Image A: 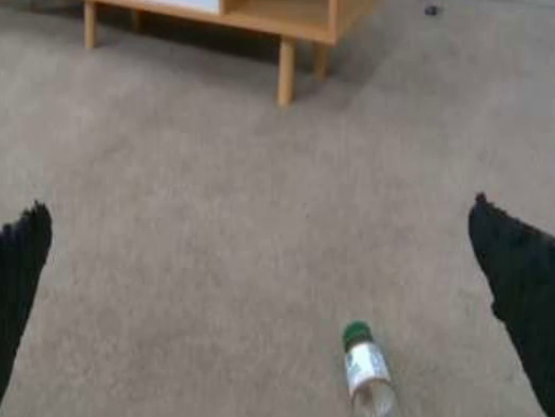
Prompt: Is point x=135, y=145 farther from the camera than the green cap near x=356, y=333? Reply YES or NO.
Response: YES

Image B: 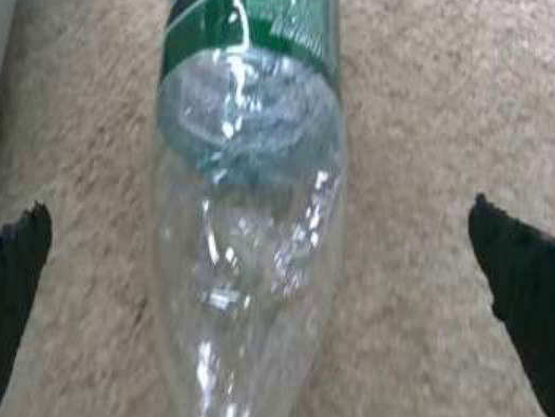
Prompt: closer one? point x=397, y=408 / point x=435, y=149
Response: point x=397, y=408

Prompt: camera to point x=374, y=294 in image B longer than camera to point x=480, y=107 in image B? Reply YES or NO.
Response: NO

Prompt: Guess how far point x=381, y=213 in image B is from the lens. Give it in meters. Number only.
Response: 0.179

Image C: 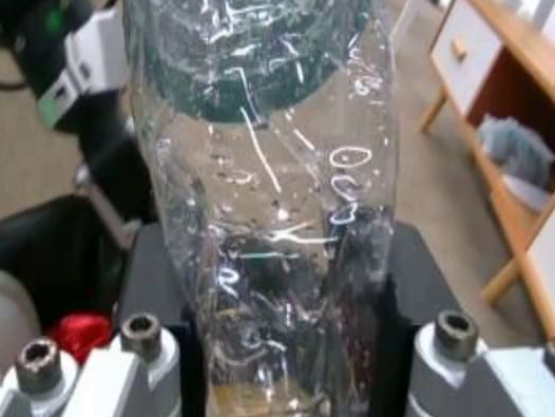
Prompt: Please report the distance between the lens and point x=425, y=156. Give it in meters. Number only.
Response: 1.749

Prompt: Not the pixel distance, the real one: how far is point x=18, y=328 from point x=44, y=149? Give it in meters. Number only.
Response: 0.741

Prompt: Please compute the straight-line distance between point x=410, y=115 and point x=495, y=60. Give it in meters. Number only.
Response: 0.491

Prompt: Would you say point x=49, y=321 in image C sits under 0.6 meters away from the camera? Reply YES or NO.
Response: YES

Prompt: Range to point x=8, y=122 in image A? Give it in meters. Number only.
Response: 1.262

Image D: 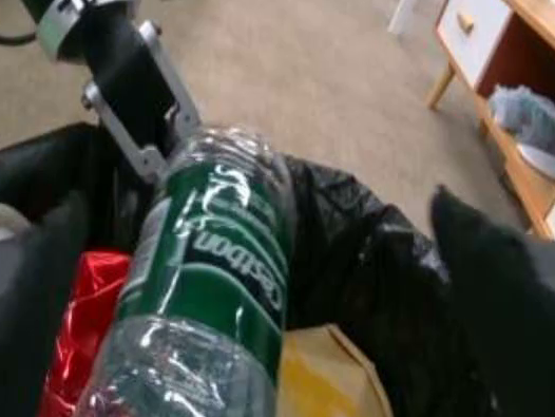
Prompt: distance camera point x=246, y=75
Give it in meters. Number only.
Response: 1.417

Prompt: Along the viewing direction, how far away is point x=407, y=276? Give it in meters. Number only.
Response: 0.236

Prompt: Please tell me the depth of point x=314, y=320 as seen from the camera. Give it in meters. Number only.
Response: 0.261

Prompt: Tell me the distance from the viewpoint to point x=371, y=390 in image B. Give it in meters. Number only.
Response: 0.154

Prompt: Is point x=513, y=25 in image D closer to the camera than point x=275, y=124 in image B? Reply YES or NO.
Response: NO

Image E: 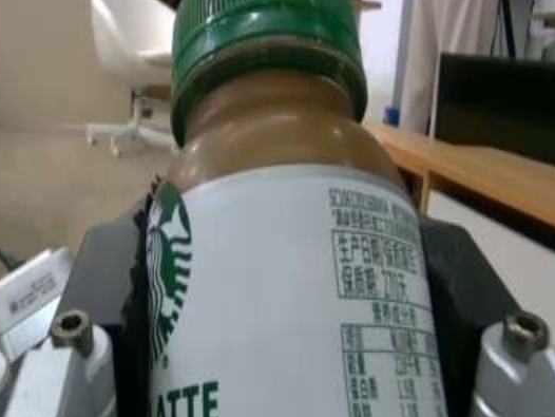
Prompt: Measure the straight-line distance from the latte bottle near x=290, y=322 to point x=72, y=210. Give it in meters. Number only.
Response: 2.054

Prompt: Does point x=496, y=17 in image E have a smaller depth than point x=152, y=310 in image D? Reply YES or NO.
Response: NO

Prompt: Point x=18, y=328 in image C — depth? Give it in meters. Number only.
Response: 0.237

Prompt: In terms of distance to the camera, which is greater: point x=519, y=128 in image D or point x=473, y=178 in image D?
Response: point x=473, y=178 in image D

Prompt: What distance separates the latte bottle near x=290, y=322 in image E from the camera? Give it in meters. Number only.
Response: 0.080

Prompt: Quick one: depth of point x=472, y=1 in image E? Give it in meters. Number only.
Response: 1.979

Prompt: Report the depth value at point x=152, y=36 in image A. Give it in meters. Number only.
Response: 1.639

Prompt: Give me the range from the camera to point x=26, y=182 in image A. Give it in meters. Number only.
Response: 1.064

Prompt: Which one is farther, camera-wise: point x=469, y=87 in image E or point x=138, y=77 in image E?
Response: point x=138, y=77 in image E

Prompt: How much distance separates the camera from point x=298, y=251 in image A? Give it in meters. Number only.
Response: 0.897

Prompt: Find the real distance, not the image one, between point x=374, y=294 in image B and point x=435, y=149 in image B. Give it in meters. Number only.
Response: 0.049

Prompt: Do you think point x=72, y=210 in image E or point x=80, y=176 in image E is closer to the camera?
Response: point x=72, y=210 in image E

